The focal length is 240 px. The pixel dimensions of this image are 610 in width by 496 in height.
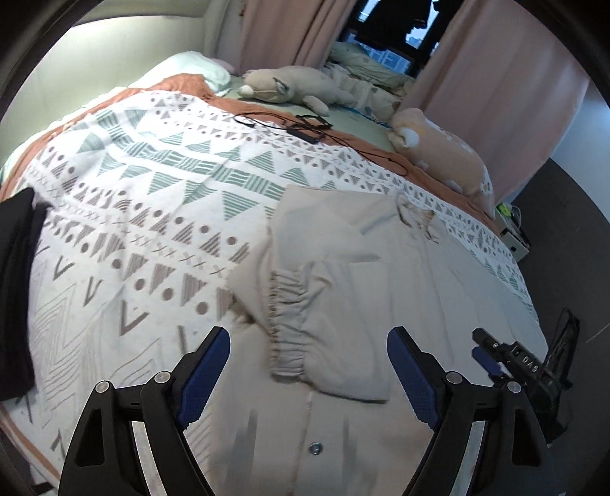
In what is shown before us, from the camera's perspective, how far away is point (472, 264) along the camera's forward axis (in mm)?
549

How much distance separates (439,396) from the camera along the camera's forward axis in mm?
61

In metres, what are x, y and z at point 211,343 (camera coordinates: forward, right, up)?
(0.094, -0.042, -0.034)

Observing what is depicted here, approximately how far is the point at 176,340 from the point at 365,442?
235mm

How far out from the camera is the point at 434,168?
84.9 centimetres

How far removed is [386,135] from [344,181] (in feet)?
2.482

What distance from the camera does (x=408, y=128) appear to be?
841 millimetres

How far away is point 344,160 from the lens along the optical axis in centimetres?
61.6

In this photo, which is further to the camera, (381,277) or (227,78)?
(227,78)

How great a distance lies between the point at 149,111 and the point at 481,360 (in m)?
0.862

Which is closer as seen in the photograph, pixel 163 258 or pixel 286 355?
pixel 286 355

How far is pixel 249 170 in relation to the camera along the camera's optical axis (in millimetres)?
456

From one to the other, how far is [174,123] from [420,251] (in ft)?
2.369

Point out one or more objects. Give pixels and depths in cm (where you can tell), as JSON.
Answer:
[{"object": "plush toys", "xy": [297, 86], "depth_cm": 82.3}, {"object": "black cable", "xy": [305, 126]}]

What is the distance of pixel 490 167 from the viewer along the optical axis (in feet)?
3.978

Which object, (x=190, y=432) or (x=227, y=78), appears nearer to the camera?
(x=190, y=432)

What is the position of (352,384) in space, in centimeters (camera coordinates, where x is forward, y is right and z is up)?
(24.4, 5.4, -13.8)

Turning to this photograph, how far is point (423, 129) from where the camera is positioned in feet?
2.701
